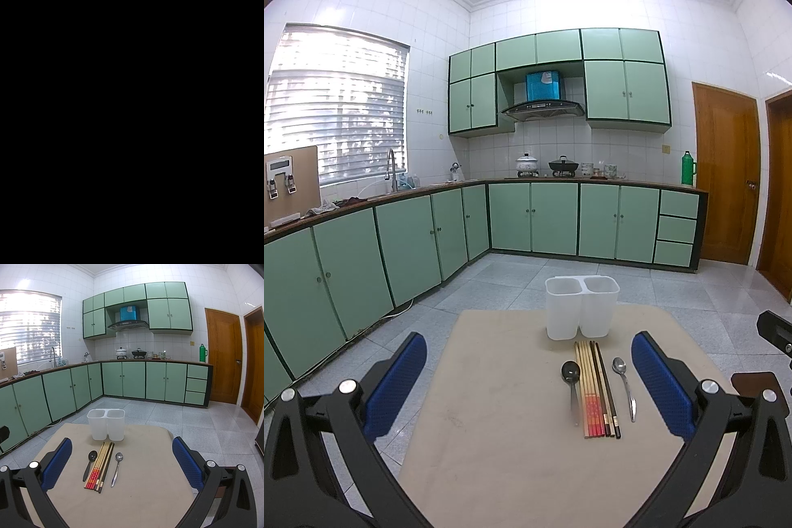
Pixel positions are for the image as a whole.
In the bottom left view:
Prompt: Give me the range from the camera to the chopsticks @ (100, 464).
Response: 378 mm

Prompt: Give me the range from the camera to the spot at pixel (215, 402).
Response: 2311 mm

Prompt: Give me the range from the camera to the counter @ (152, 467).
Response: 369 mm

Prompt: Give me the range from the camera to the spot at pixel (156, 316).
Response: 1906 mm

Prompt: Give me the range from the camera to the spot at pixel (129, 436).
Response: 544 mm

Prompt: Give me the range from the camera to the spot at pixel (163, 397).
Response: 2247 mm

